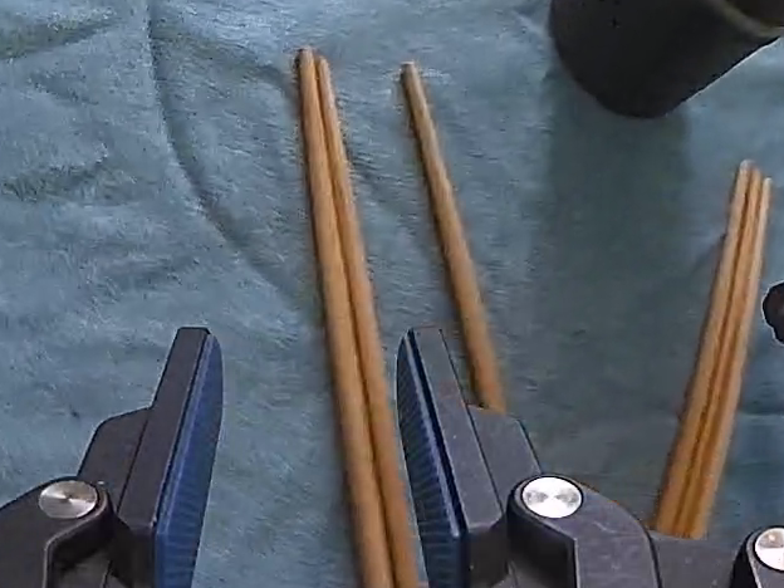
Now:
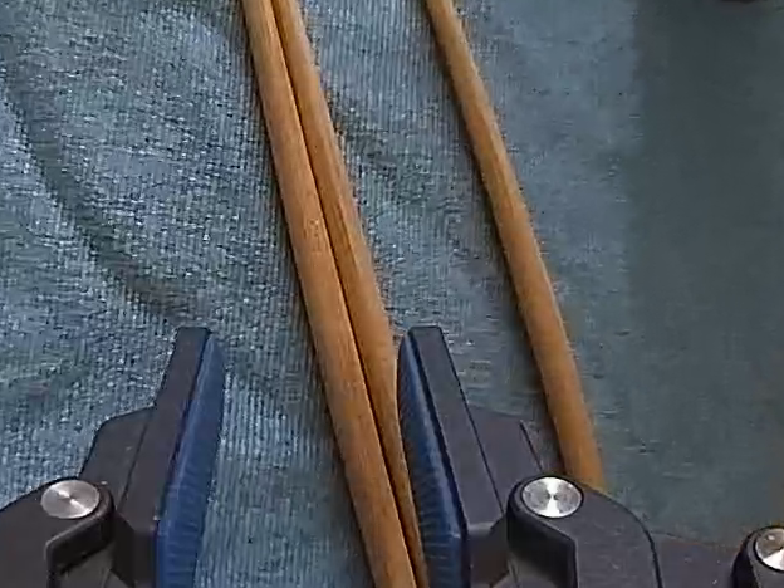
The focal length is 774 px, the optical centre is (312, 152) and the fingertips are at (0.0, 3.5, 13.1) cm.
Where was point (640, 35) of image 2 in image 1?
[553, 129]
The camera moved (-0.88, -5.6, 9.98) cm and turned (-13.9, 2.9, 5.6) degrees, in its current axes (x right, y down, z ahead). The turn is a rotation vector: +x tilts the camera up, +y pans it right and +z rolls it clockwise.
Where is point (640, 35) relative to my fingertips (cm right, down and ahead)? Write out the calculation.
Same point in image 1: (553, 129)
Lens distortion: too large to triangulate
Depth by eye ≈ 18.1 cm
Right of the camera ≈ 8.2 cm
Down from the camera ≈ -2.9 cm
Offset = (right, down, depth) − fingertips = (8.2, -2.9, 18.1) − (0.0, 3.5, 13.1) = (8.2, -6.4, 5.0) cm
Between the fingers? no
